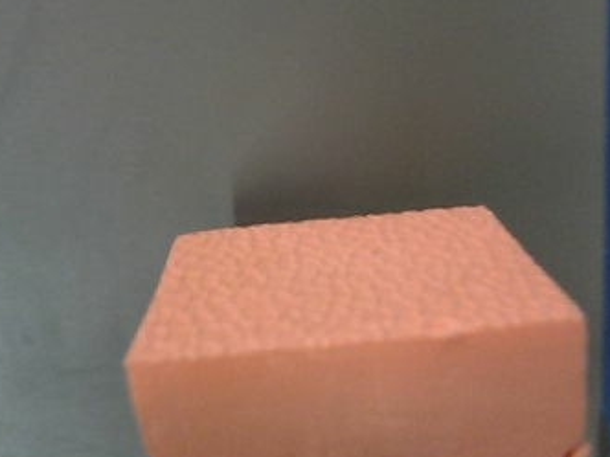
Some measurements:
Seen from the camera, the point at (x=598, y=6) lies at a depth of 16.7 centimetres.
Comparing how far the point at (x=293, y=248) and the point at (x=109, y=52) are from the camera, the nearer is the point at (x=293, y=248).
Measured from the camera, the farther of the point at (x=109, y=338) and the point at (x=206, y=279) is the point at (x=109, y=338).
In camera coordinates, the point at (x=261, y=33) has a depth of 16.9 centimetres.
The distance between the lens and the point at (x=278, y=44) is 16.9 centimetres.
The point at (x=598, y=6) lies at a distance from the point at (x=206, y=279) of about 9.5 centimetres.
